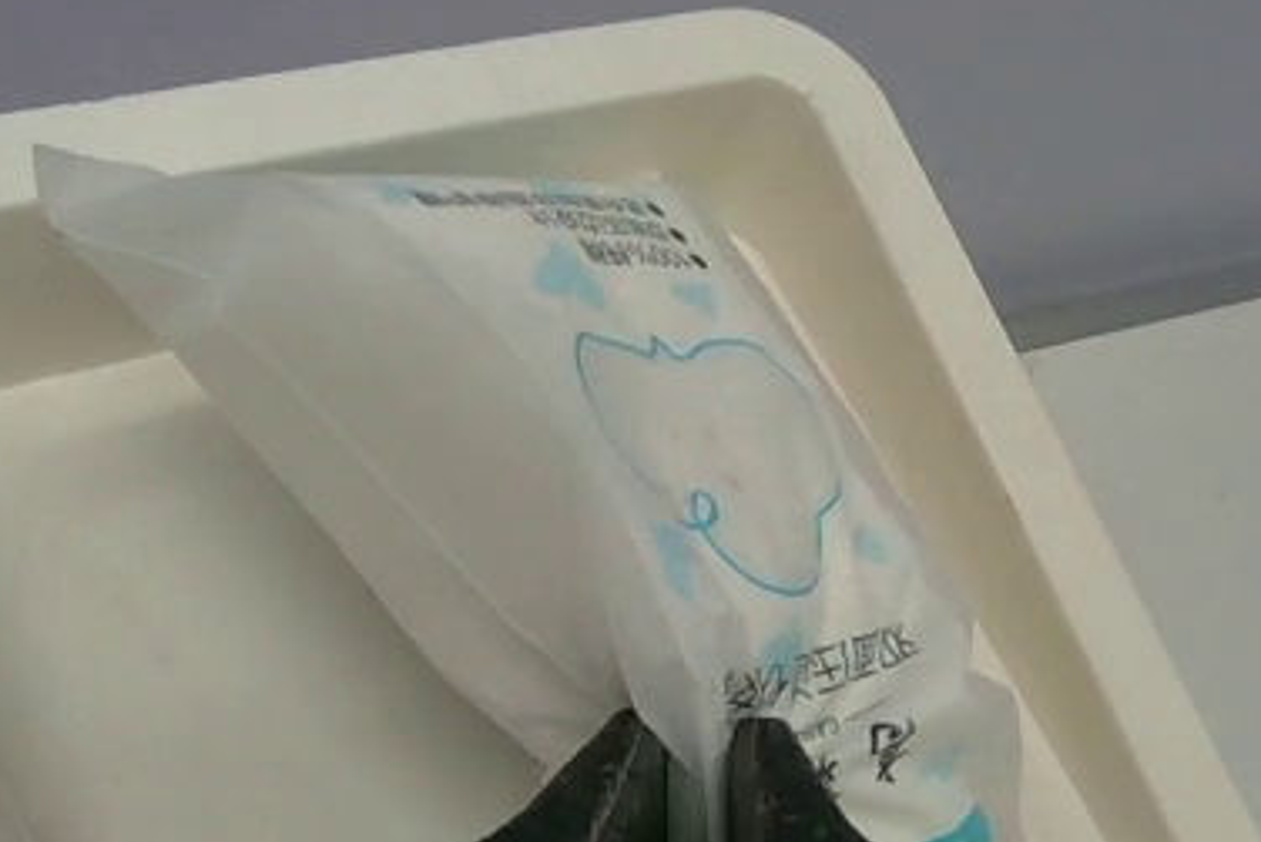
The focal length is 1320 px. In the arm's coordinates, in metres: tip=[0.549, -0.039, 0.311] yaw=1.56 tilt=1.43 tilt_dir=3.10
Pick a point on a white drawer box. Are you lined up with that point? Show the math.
White drawer box: pixel (1017, 491)
Spot straight below the gripper: (704, 744)
Gap right in the picture ≈ 0.053 m
Gap up in the picture ≈ 0.059 m
Picture right, in the arm's axes = (cos(yaw), sin(yaw)) = (cos(1.56), sin(1.56)) = (0.011, 1.000)
Picture up, in the arm's axes = (-sin(yaw), cos(yaw)) = (-1.000, 0.011)
Move = gap right × picture right + gap up × picture up = 0.053 × (0.011, 1.000) + 0.059 × (-1.000, 0.011) = (-0.058, 0.054) m
New position = tip + move = (0.549, -0.039) + (-0.058, 0.054) = (0.491, 0.015) m
Distance to move = √((-0.058)² + 0.054²) = 0.079 m
Lined up (within 0.02 m)? 0.079 ≥ 0.02, so no
